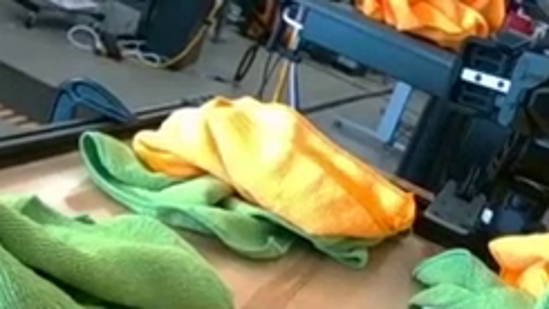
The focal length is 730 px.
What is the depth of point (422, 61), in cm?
105.2
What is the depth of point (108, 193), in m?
0.565
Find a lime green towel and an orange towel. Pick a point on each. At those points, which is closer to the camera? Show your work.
Lime green towel: at (193, 202), depth ≈ 57.0 cm
Orange towel: at (435, 5), depth ≈ 108.3 cm
Depths: 57.0 < 108.3
Closer to the camera: lime green towel
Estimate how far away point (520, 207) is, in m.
0.734
